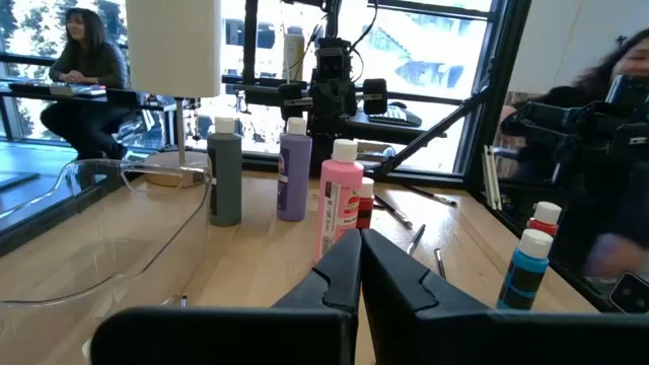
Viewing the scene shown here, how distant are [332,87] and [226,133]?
0.621ft

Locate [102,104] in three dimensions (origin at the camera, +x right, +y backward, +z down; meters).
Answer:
(-1.314, -1.902, -0.473)

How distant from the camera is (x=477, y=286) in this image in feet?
1.370

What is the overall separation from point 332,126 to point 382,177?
0.583 feet

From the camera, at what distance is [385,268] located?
0.076 metres

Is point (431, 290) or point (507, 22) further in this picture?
point (507, 22)

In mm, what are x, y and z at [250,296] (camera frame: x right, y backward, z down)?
(-84, -358, 121)

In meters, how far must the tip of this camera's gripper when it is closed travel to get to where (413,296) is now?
0.047

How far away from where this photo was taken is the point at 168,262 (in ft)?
1.316

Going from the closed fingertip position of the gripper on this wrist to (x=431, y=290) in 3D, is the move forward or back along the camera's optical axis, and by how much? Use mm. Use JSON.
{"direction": "back", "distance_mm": 45}

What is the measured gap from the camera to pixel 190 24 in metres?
0.544

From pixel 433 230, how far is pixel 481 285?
148 millimetres

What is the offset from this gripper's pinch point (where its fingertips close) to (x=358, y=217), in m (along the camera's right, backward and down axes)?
(0.033, -0.351, 0.025)

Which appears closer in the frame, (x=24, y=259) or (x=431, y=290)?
(x=431, y=290)

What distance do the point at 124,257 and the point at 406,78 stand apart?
127.41 inches

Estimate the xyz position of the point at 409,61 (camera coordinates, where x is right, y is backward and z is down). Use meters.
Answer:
(0.792, -3.177, -1.209)

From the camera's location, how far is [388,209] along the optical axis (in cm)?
62.5

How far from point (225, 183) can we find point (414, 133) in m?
0.798

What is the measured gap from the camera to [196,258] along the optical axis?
414 millimetres

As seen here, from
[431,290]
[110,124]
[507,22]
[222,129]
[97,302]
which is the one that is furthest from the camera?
[110,124]

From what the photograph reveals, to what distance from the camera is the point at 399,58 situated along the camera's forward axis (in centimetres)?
318.8

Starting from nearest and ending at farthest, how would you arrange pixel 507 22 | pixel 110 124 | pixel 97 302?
pixel 97 302, pixel 507 22, pixel 110 124

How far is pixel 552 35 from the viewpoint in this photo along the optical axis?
68.2cm

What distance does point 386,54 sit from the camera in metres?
3.196

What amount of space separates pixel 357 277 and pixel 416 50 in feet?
11.277

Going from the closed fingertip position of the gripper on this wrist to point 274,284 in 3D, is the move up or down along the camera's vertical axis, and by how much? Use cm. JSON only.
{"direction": "down", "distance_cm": 9.6}

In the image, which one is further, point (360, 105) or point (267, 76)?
point (267, 76)
